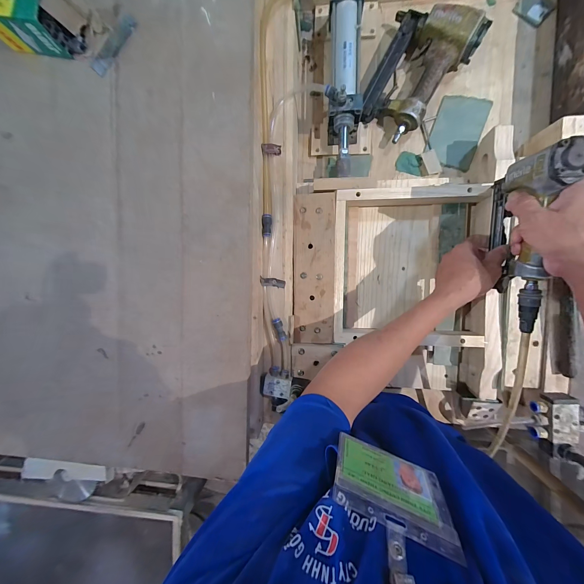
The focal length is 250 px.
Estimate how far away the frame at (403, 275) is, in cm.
48.1
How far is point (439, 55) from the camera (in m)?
0.44
